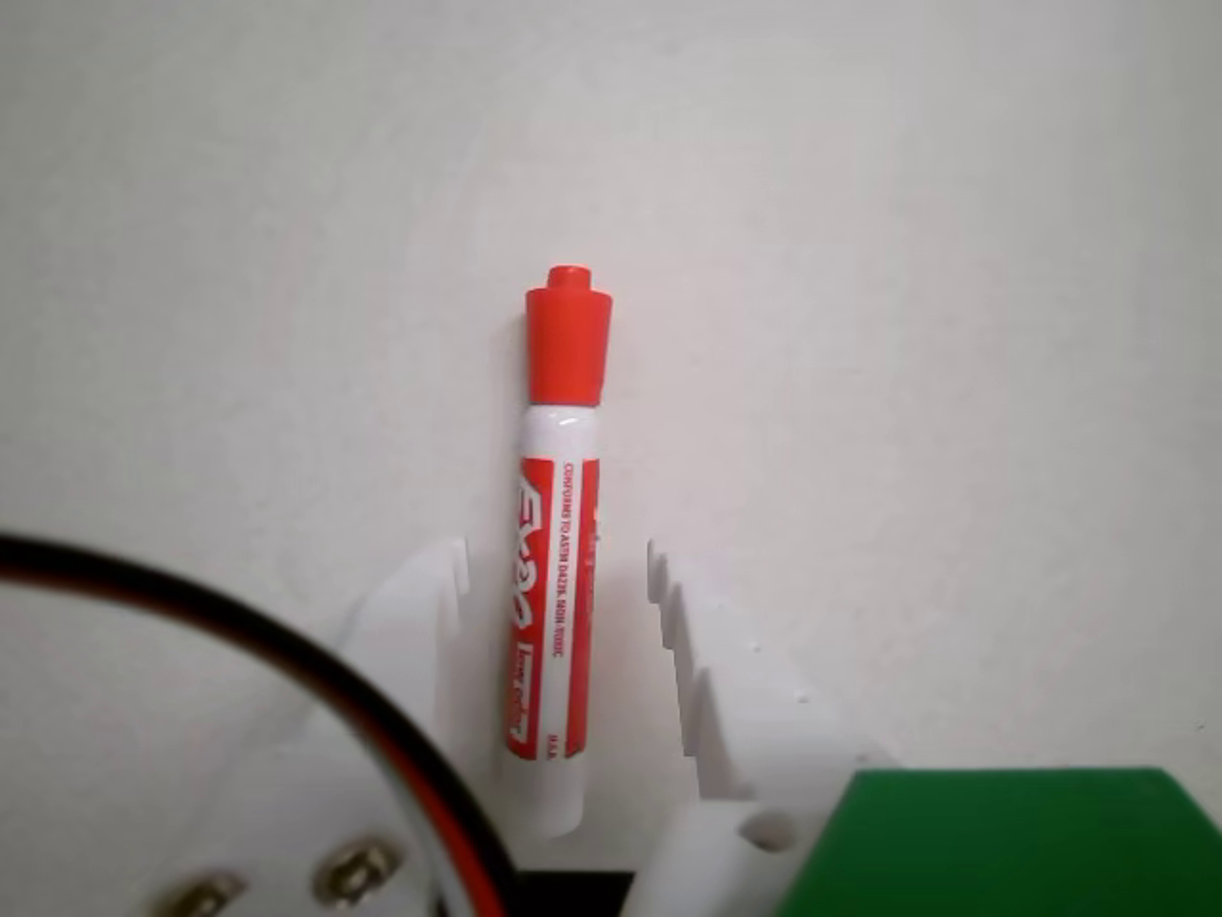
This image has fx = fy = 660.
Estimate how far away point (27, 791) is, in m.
0.168
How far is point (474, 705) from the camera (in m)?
0.169
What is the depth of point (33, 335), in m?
0.159
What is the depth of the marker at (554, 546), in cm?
15.2
